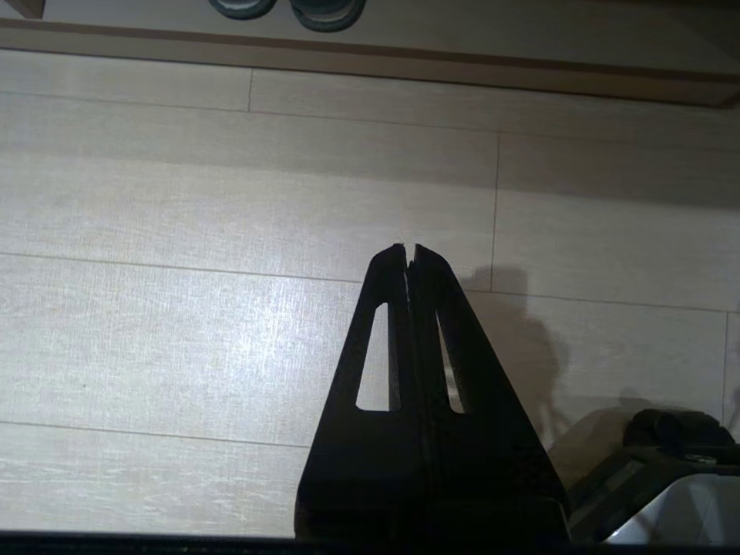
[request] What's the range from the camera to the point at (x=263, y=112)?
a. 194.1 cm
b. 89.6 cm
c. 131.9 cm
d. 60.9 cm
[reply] d.
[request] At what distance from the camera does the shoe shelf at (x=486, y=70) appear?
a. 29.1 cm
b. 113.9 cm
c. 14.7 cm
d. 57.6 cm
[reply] d.
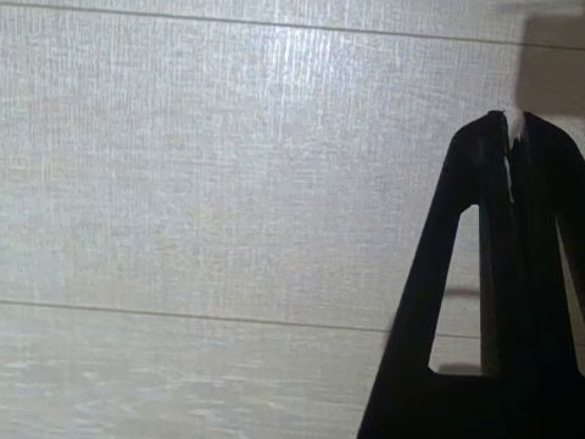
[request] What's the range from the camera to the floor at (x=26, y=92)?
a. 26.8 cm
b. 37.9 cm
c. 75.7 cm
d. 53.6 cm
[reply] d.
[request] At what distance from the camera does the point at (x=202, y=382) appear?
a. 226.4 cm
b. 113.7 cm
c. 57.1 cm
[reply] c.
